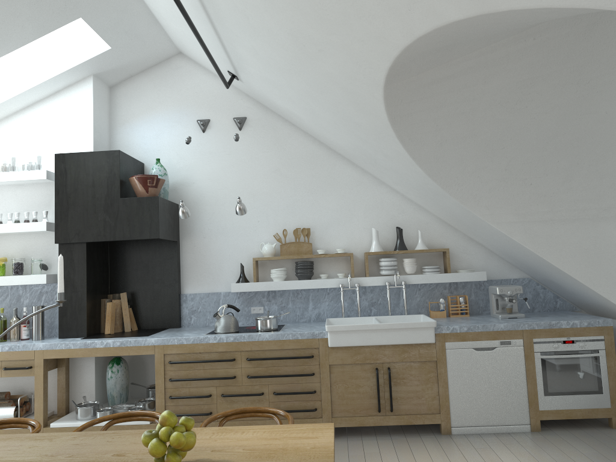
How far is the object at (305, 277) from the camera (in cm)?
582.4
